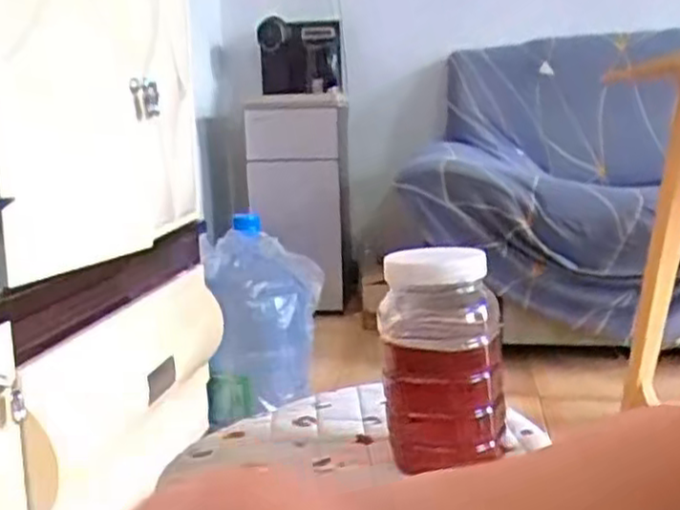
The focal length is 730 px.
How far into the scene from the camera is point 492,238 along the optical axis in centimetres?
188.1

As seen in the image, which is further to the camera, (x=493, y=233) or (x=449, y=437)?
(x=493, y=233)

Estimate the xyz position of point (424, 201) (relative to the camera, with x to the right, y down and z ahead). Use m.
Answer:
(0.205, -0.129, 1.762)

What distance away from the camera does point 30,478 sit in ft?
2.560

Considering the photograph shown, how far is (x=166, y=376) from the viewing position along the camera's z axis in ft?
3.515

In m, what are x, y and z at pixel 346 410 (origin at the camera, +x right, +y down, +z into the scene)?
(0.005, 0.132, 0.615)

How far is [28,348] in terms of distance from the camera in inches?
33.14

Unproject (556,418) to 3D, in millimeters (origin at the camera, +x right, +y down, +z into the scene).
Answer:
(481, 364, 1613)

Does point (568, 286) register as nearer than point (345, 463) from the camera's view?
No

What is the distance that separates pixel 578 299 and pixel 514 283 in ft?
0.557

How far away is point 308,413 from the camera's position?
1.992 ft

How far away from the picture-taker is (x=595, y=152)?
2.202 m

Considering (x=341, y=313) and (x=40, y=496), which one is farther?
(x=341, y=313)

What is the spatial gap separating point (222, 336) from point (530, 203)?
0.814m

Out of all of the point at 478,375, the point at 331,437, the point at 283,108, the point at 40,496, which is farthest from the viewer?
the point at 283,108

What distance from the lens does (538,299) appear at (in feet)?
5.577

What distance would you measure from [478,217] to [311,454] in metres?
1.396

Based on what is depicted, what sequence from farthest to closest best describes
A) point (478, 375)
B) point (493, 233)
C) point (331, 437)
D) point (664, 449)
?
1. point (493, 233)
2. point (331, 437)
3. point (478, 375)
4. point (664, 449)

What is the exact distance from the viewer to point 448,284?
1.592 feet

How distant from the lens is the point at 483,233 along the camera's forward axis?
1.879 meters

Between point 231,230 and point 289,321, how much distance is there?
0.212 meters

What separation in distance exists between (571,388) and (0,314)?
1.303 metres

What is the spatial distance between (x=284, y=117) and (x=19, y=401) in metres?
1.590
